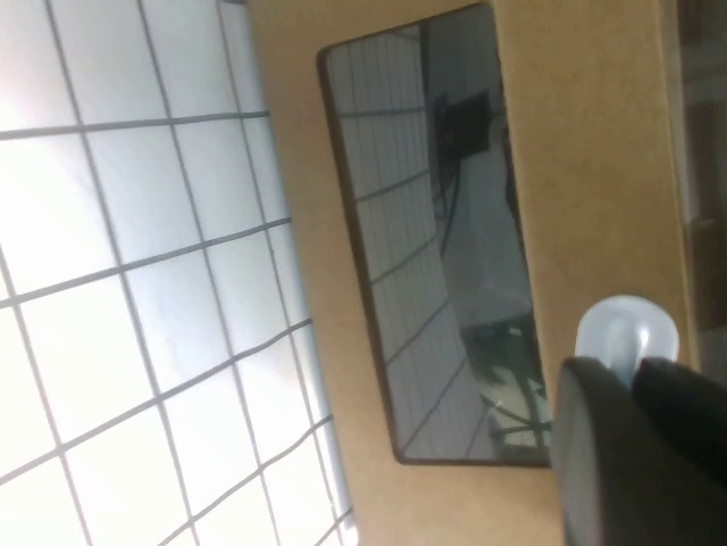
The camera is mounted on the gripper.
The depth at pixel (411, 278) is 287 mm.
Pixel (69, 256) and pixel (424, 504) differ in depth, and the closer of them is pixel (69, 256).
Relative to the camera, pixel (496, 92) sits at a depth of 250 mm.
